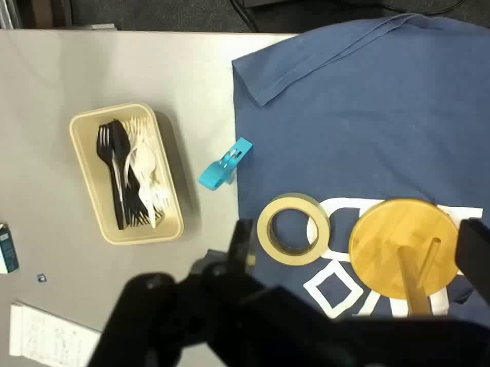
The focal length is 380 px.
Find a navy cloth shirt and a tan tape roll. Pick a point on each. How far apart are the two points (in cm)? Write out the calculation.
Navy cloth shirt: pixel (405, 105), depth: about 51.8 cm
Tan tape roll: pixel (291, 201), depth: about 56.8 cm
Gap across the image: about 20.6 cm
Depth gap = 56.8 - 51.8 = 5.0 cm
Straight-line distance = sqrt(gap across the image^2 + depth gap^2) = sqrt(20.6^2 + 5.0^2) = 21.2 cm
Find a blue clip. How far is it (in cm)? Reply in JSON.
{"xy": [216, 174], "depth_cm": 48.8}
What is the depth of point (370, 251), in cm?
57.8
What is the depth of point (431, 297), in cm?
57.8
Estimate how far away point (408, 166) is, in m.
0.539
